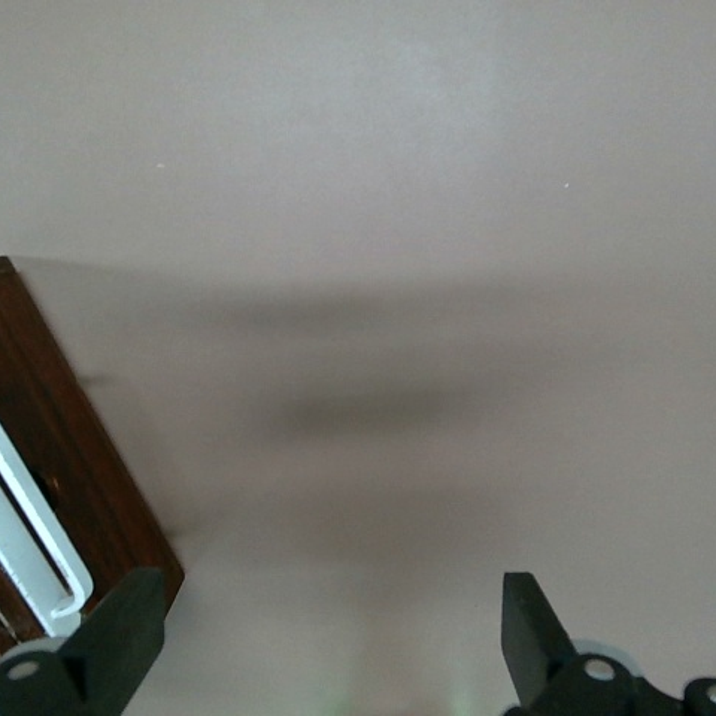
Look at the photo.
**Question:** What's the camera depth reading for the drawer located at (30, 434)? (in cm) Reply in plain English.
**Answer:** The drawer located at (30, 434) is at a depth of 44.9 centimeters.

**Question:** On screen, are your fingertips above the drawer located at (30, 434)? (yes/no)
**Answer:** No.

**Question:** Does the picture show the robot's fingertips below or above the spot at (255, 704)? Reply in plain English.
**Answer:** In the picture, the robot's fingertips are above the spot at (255, 704).

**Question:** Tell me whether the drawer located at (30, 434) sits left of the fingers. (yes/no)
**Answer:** Yes

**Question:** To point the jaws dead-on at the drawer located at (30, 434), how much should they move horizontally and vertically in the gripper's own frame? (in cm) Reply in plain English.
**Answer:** Aligning the claw with the drawer located at (30, 434) in the gripper's own frame takes 25.3 centimeters to the left and 4.8 centimeters down.

